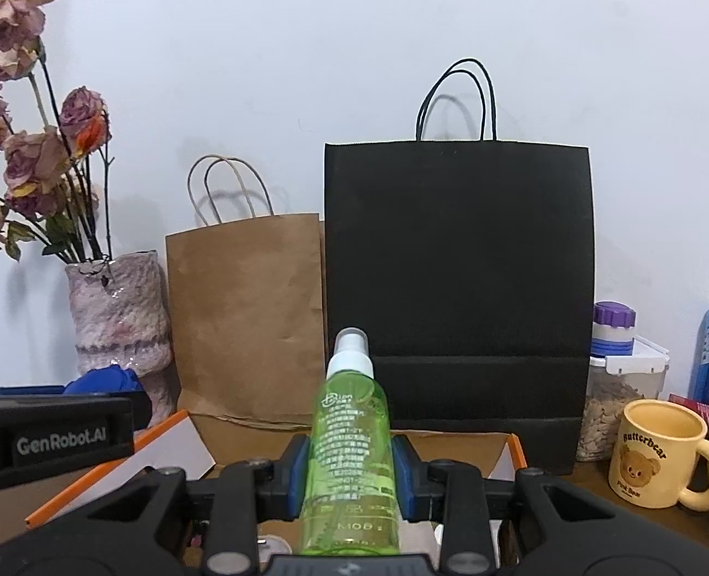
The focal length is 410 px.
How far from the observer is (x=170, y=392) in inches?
19.35

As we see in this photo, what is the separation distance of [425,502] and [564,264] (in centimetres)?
31.0

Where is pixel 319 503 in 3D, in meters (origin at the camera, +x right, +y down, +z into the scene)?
(-0.010, 0.057, 0.097)

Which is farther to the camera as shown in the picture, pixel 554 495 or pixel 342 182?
pixel 342 182

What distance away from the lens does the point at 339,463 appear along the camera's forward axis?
0.110 m

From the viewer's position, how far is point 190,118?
1.597 feet

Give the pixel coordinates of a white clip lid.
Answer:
(642, 359)

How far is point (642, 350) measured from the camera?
361 mm

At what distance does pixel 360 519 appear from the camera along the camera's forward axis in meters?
0.091

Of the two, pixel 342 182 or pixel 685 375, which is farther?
pixel 685 375

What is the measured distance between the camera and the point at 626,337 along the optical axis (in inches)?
13.45

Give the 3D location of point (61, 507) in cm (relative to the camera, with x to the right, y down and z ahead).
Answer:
(-21.9, 15.1, 20.9)

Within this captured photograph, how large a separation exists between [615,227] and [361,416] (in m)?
0.455

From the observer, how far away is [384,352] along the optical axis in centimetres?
37.1

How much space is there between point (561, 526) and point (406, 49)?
51.0 cm

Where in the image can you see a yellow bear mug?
(662, 454)

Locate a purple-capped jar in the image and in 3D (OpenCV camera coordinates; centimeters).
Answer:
(614, 330), at (25.8, 3.3, 34.4)

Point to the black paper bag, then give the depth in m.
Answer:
[459, 281], 0.356 m

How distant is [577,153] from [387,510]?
355 millimetres

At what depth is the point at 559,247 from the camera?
335mm

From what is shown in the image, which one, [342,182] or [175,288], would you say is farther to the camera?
[175,288]
